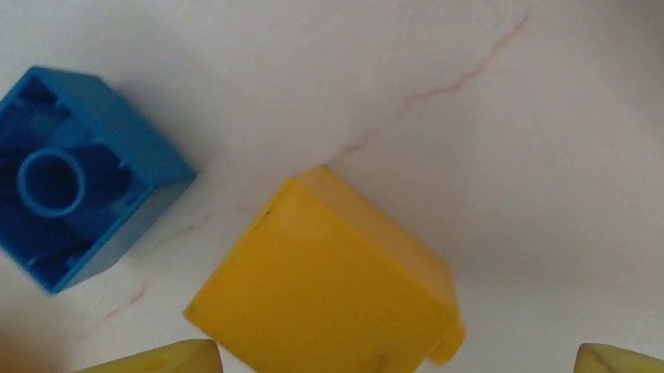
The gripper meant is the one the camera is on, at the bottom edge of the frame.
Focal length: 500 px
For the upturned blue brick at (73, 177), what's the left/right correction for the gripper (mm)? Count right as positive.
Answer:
-65
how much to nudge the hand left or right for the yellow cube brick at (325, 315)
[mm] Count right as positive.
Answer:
-13
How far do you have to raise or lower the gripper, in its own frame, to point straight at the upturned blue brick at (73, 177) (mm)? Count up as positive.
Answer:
30
